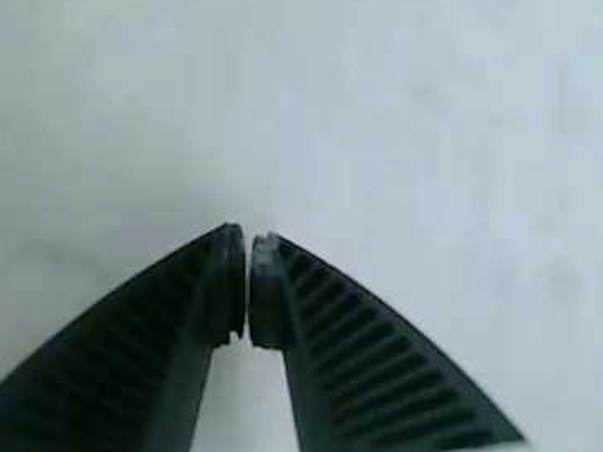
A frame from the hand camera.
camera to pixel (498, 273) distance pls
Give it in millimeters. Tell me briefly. Pixel (498, 273) has a depth from the camera of 144 mm.
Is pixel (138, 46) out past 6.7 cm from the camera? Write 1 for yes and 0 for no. 1
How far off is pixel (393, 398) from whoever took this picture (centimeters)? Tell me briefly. The camera is separated from pixel (393, 398) by 9.7 cm.
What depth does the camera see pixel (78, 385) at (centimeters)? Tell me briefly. Pixel (78, 385) is at a depth of 9.6 cm.
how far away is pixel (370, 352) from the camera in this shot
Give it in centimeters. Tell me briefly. The distance between the lens and pixel (370, 352) is 10.4 cm.
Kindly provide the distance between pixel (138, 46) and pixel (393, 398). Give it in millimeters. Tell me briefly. A straight line from pixel (138, 46) to pixel (393, 398) would be 80 mm long.
